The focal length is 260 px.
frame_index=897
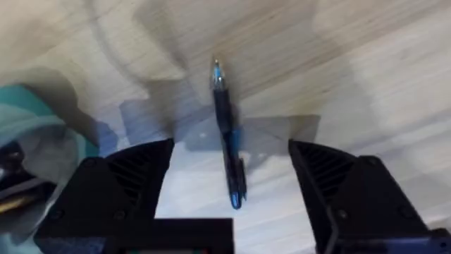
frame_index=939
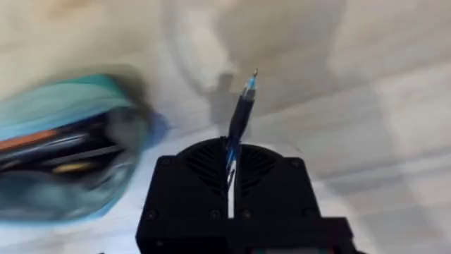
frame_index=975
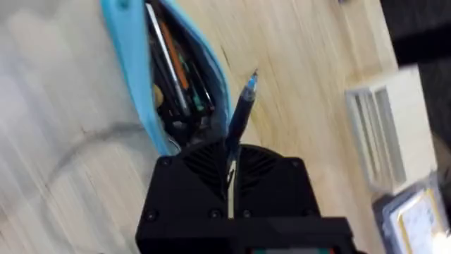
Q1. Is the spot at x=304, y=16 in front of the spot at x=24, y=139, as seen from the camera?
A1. No

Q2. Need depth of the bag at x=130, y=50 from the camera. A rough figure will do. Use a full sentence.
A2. The estimated depth of the bag at x=130, y=50 from the camera is 28 cm.

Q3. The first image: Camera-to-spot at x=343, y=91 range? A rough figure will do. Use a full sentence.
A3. The distance from the camera to the spot at x=343, y=91 is 19 cm.

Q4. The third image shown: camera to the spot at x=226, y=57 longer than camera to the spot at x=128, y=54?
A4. Yes

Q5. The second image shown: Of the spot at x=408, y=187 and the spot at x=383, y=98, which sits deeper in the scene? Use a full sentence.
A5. Of the two, the spot at x=408, y=187 and the spot at x=383, y=98, the farther is the spot at x=408, y=187.

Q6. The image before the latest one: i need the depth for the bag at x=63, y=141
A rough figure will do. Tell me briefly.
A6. The depth of the bag at x=63, y=141 is 23 cm.

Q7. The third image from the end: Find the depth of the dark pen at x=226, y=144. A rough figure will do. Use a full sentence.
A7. From the look of it, the dark pen at x=226, y=144 is 21 cm from the camera.

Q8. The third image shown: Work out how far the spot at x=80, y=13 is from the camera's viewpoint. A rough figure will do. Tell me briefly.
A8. The depth of the spot at x=80, y=13 is 31 cm.

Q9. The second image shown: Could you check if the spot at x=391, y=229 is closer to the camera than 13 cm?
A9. No

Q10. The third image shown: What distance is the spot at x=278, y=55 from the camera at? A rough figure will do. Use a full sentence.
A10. From the lens, the spot at x=278, y=55 is about 40 cm away.

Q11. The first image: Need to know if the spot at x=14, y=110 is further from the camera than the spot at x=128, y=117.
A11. No

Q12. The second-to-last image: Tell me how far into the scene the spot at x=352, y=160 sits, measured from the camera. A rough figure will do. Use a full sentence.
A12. Seen from the camera, the spot at x=352, y=160 lies at a depth of 25 cm.

